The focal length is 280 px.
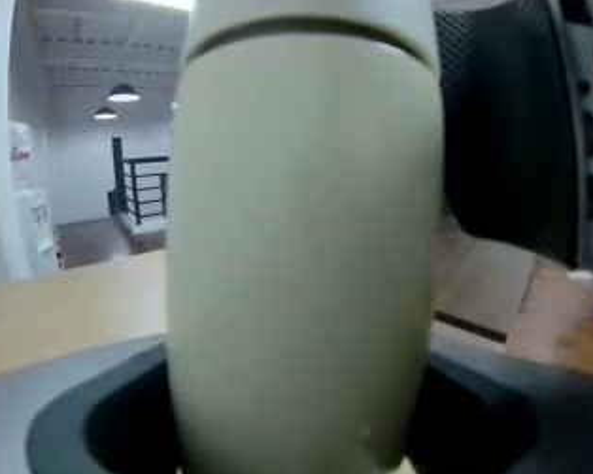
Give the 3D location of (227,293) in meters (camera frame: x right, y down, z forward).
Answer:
(-0.016, 0.014, 0.067)

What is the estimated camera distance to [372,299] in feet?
0.221

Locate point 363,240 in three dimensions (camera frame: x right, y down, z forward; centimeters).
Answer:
(1.5, 0.1, 6.4)

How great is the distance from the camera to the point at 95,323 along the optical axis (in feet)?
1.514

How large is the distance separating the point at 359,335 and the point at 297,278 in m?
0.022

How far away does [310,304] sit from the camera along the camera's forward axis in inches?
2.52

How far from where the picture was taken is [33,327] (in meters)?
0.414

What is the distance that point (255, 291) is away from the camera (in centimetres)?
6.5

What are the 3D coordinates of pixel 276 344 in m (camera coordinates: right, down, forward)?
(-0.004, 0.025, 0.066)

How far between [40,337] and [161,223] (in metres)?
3.265

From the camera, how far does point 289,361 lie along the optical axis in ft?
0.217

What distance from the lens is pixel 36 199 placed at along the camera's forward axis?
142.3 centimetres

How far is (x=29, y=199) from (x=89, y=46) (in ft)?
12.223

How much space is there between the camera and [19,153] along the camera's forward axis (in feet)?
4.067

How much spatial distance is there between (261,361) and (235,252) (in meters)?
0.028

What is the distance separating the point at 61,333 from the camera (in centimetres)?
41.9
